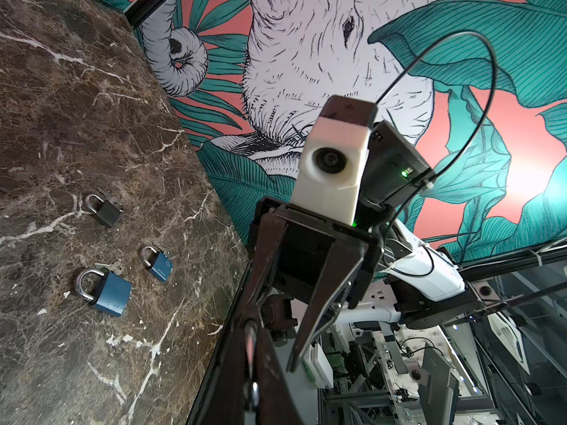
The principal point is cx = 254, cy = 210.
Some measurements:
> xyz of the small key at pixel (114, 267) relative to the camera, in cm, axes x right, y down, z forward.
(-19.5, 8.6, 35.0)
